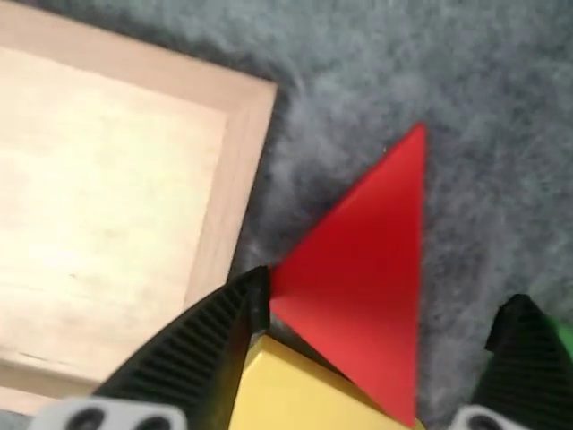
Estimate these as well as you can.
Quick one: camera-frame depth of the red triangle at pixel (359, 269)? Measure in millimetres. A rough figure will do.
115 millimetres.

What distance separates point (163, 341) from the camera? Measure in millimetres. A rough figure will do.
90 millimetres.

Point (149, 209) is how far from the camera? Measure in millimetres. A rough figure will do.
119 millimetres.

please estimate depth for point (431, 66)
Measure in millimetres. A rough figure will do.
108 millimetres.

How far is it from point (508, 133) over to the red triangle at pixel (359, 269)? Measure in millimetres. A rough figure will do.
56 millimetres.

